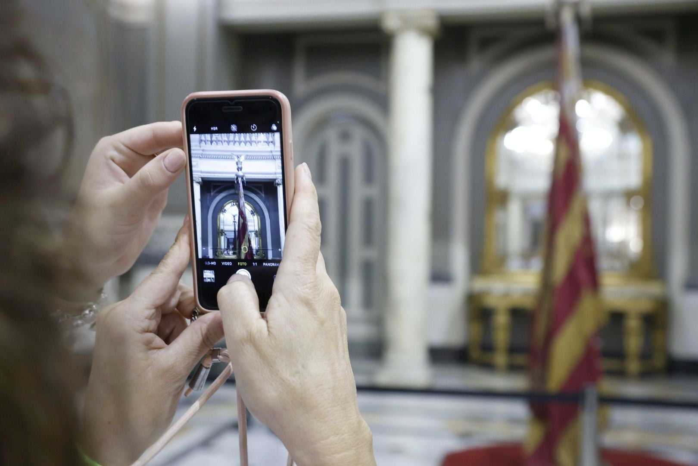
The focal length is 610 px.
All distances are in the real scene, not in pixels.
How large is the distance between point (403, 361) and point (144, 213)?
16.0 ft

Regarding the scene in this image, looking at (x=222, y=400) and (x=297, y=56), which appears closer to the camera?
(x=222, y=400)

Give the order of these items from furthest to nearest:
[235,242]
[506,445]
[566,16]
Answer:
[506,445], [566,16], [235,242]

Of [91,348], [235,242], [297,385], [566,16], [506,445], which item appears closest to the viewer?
[91,348]

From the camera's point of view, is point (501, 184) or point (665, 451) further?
point (501, 184)

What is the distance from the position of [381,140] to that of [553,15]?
2673mm

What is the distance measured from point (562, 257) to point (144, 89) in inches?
89.1

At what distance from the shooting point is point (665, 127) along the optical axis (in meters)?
5.65

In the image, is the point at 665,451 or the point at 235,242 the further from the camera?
the point at 665,451

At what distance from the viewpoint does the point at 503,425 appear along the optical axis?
4.04 meters

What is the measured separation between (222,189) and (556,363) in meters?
2.12

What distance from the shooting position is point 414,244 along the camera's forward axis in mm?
5211

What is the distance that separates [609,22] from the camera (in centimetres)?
561

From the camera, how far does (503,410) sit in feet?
14.6

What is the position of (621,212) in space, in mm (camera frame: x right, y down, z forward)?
(2638, -198, 5871)

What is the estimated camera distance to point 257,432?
118 inches

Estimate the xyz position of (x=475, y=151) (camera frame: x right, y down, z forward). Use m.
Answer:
(1.24, -0.81, 6.00)

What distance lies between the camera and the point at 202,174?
508mm

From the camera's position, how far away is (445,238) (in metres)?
5.96

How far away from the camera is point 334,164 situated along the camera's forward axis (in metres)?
6.13

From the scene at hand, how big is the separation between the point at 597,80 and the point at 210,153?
5.97 m

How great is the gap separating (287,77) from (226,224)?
5919 mm

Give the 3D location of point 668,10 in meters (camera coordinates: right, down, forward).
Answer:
(2.78, -1.94, 5.29)
